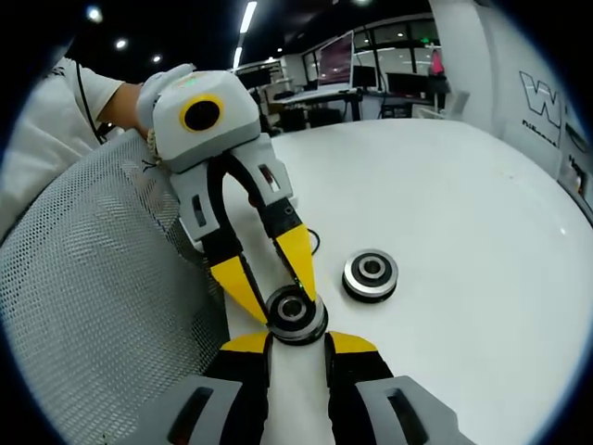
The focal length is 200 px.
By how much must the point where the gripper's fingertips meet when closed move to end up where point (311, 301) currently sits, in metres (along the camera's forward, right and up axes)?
(0.002, 0.005, 0.016)

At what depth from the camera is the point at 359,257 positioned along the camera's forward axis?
0.149 metres

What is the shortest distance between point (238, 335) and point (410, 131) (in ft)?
2.004

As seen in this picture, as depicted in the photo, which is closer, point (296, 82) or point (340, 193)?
point (340, 193)

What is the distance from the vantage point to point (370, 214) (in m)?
0.211

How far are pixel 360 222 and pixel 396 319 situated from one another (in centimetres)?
11.2

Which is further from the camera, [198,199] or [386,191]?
[386,191]

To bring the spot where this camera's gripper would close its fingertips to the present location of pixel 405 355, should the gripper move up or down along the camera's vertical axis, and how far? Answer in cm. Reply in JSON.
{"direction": "down", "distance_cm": 2.2}

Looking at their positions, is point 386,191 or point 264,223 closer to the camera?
point 264,223

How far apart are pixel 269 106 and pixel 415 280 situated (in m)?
4.224

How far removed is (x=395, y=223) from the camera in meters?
0.195

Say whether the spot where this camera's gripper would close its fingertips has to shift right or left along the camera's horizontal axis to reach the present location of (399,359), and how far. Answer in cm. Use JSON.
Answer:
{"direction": "right", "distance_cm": 6.5}

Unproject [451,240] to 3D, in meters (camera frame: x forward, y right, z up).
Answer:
(0.163, 0.162, -0.006)

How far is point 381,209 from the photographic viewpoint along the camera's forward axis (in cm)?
21.5

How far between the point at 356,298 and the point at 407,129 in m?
0.557

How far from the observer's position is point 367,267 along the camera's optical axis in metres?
0.140

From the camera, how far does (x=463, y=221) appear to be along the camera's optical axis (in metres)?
0.178

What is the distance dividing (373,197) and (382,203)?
0.017m

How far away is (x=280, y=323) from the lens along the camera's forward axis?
12.0 centimetres

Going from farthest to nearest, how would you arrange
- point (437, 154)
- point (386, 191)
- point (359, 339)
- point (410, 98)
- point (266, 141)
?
point (410, 98) → point (437, 154) → point (386, 191) → point (266, 141) → point (359, 339)

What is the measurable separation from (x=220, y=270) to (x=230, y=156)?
0.085 metres

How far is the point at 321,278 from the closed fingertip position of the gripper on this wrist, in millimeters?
47

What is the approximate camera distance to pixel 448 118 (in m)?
1.099

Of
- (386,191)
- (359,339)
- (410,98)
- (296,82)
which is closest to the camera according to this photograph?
(359,339)

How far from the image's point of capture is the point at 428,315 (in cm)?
11.8

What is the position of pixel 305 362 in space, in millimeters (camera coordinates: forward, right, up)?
(115, 4, -87)

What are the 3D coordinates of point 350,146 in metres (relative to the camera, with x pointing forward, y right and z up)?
(0.377, 0.109, 0.188)
